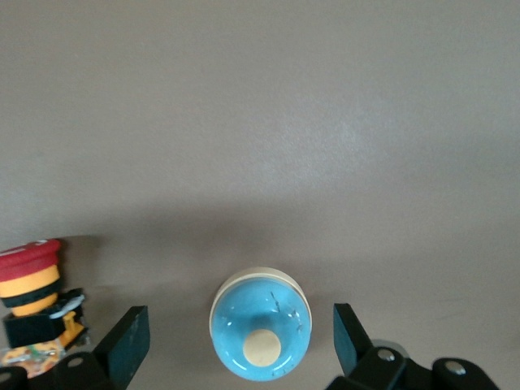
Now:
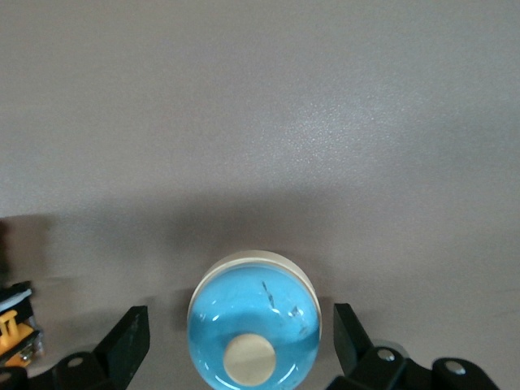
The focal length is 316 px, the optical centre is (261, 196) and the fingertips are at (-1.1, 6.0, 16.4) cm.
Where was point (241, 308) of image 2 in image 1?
[254, 311]
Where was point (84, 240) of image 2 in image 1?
[125, 254]
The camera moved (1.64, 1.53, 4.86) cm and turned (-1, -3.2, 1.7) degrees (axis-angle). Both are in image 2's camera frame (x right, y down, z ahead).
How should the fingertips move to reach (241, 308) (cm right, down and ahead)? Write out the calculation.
Match in image 1: (254, 311)
Lens distortion: small
Corrected for the turn = (254, 311) rotated by (1, 3.2, -1.7) degrees = (275, 305)
Disparity in x = 275 - 241 = 34 px
Pixels from centre = 275 - 261 = 14 px
Depth = (focal length * move right - pixels from centre * move ahead) / disparity = (316 * 1.64 - 14 * 4.86) / 34 = (518.24 - 68.04) / 34 = 450.2 / 34 = 13.2 cm
Right of the camera = (x - centre x) * depth / focal length = (241 - 261) * 13.2 / 316 = -0.8 cm
Down from the camera = (y - centre y) * depth / focal length = (308 - 196) * 13.2 / 316 = 4.7 cm
From the fingertips = (right, down, depth) - fingertips = (-0.8, 4.7, 13.2) - (-1.1, 6.0, 16.4) = (0.3, -1.3, -3.2) cm
Would the fingertips close on that exact spot? maybe
